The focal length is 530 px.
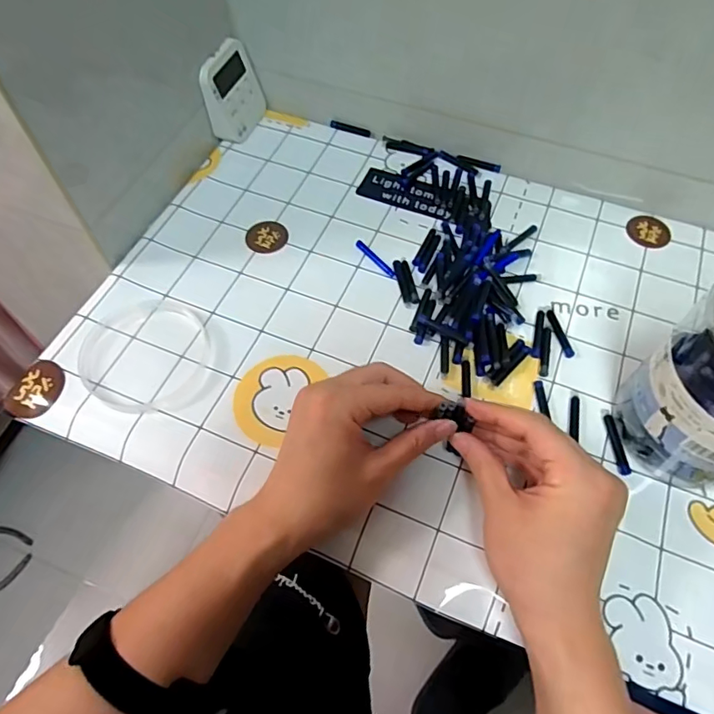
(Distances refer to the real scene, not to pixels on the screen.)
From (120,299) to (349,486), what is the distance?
0.280 m

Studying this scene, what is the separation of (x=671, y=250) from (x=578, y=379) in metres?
0.185

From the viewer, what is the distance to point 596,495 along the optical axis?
29.6 centimetres

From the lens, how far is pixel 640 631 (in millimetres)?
339

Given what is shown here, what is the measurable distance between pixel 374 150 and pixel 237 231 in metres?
0.181

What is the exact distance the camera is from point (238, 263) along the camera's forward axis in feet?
1.618

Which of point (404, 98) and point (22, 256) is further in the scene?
point (22, 256)

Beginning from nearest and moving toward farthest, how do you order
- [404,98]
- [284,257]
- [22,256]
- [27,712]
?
[27,712], [284,257], [404,98], [22,256]

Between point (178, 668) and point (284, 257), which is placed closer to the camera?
point (178, 668)

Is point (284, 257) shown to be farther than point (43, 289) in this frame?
No

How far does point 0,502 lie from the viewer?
1109 mm

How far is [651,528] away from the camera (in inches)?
14.84

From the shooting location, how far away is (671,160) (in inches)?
19.13

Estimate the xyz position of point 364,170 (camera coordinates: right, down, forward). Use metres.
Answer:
(0.007, -0.197, 0.561)

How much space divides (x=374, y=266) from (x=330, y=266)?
4.1 cm

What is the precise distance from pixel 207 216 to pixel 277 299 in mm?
126

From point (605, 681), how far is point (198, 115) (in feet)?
1.934

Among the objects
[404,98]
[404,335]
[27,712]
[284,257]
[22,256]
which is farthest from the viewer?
[22,256]

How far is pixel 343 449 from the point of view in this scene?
32.6cm

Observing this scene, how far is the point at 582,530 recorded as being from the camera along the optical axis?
29.3 cm

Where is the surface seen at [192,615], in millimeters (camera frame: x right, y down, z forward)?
(-95, 149, 305)

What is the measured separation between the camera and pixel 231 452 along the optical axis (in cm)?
39.8

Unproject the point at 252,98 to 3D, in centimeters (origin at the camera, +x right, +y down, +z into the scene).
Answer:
(-11.6, -28.6, 58.9)
